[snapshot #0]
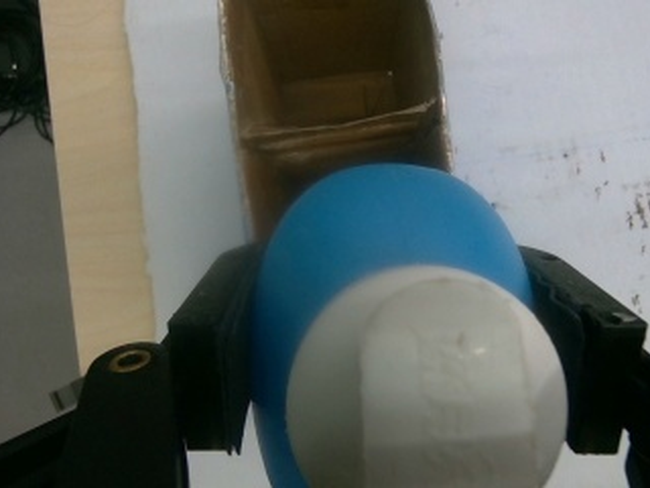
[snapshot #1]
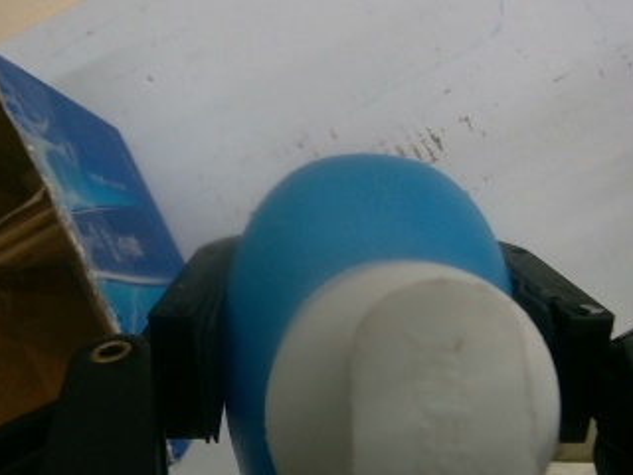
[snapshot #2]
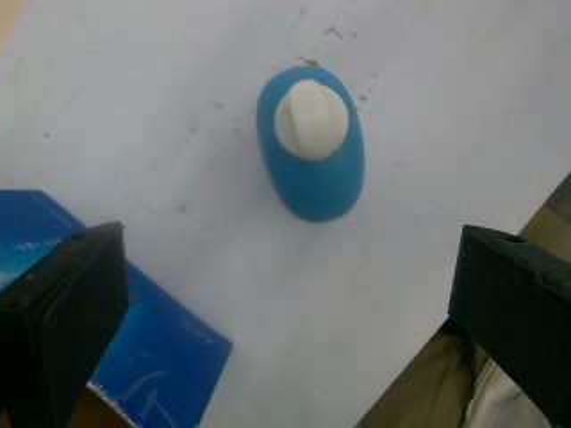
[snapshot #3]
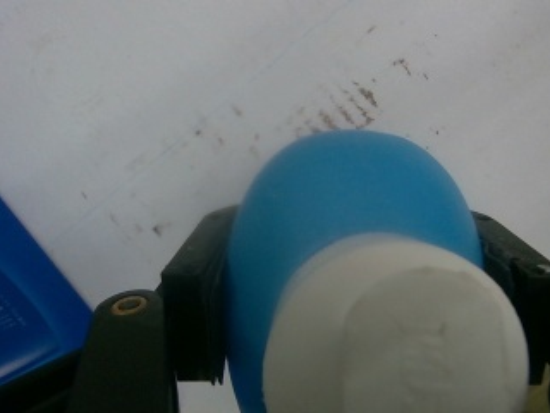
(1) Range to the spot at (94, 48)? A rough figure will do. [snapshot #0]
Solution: 0.42 m.
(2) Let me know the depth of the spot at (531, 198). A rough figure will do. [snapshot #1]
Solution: 0.39 m, roughly.
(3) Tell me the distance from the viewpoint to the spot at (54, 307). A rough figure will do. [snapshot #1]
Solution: Somewhere near 0.33 m.
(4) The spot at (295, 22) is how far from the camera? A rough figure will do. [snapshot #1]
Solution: Somewhere near 0.39 m.
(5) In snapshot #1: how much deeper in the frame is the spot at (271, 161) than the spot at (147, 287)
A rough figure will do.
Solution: Depth difference is 0.11 m.
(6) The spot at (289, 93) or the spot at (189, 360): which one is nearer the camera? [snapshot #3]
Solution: The spot at (189, 360) is in front.
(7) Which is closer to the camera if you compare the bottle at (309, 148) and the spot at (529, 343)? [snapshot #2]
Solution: It looks like the spot at (529, 343) is nearer.
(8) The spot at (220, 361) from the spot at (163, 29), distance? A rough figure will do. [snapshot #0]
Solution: 0.41 m
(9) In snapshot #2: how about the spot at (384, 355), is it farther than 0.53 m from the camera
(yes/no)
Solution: no
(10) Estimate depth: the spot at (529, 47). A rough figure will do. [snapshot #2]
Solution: Around 0.36 m.
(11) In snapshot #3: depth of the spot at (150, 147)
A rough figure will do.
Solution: The spot at (150, 147) sits about 0.28 m away.
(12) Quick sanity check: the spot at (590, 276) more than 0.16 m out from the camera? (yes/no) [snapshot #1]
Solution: yes
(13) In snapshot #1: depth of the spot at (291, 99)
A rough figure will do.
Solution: The depth is 0.39 m.
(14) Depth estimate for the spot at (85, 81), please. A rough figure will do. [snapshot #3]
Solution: I'd say 0.28 m.
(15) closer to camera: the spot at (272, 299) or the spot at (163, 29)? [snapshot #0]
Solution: The spot at (272, 299) is closer to the camera.
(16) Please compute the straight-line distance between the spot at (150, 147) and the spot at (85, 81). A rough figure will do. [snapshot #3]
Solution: That's roughly 0.07 m.
